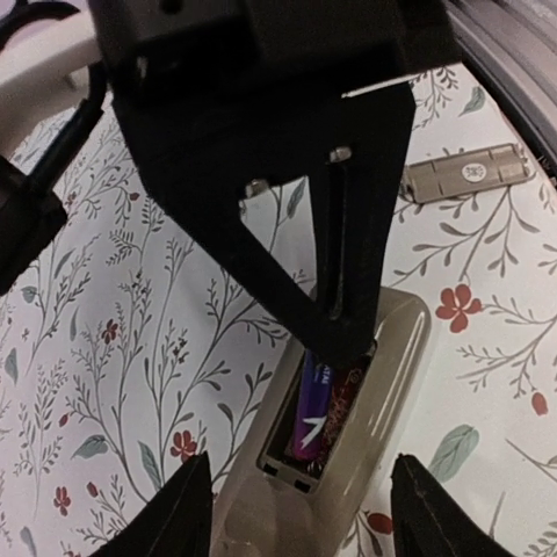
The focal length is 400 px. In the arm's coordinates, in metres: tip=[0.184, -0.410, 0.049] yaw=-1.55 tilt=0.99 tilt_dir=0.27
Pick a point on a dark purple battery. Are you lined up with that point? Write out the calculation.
Dark purple battery: pixel (316, 391)
Going straight down, the gripper lands at: (331, 473)
Offset right in the image ≈ -0.001 m
Offset up in the image ≈ 0.025 m
Image right, in the arm's axes = (cos(yaw), sin(yaw)) = (cos(-1.55), sin(-1.55)) = (0.021, -1.000)
Image up, in the arm's axes = (-sin(yaw), cos(yaw)) = (1.000, 0.021)
Move = offset right × image right + offset up × image up = -0.001 × (0.021, -1.000) + 0.025 × (1.000, 0.021) = (0.025, 0.002) m
Target = tip + move = (0.184, -0.410) + (0.025, 0.002) = (0.209, -0.408) m
Distance to move = √(0.025² + 0.002²) = 0.025 m
Lined up (within 0.02 m)? 0.025 ≥ 0.02, so no
